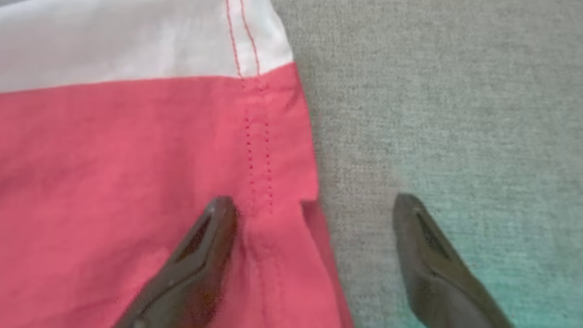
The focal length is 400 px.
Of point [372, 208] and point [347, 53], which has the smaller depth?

Point [372, 208]

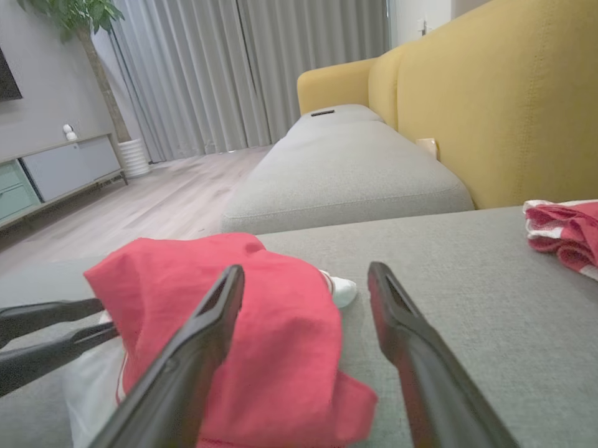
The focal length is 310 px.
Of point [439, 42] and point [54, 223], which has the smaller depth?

Point [439, 42]

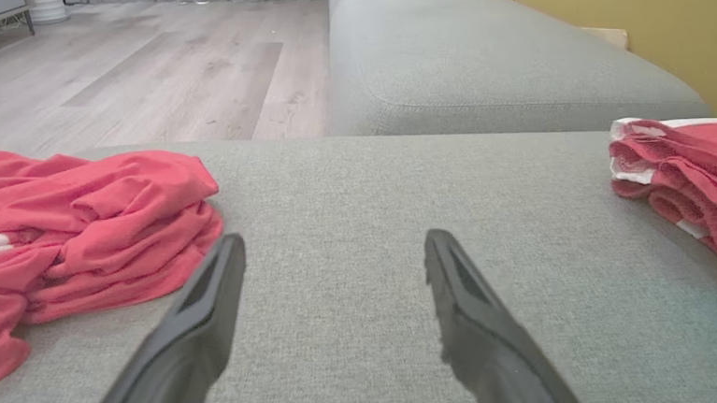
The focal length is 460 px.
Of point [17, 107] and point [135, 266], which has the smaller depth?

Point [135, 266]

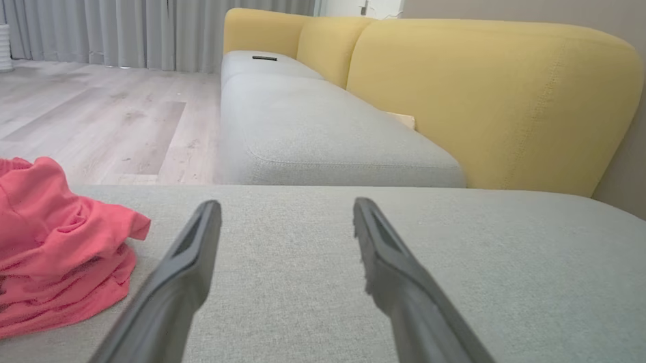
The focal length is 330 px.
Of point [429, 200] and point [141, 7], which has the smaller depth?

Point [429, 200]

